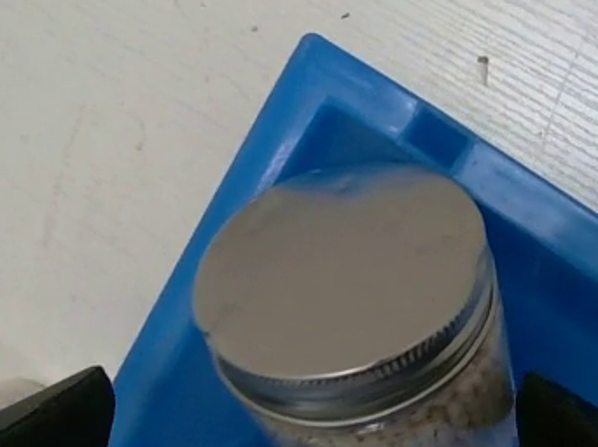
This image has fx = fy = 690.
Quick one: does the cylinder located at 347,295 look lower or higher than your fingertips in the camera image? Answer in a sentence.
The cylinder located at 347,295 is higher in the camera image.

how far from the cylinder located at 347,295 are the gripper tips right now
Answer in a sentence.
The cylinder located at 347,295 lies roughly 0.04 meters from the fingertips.

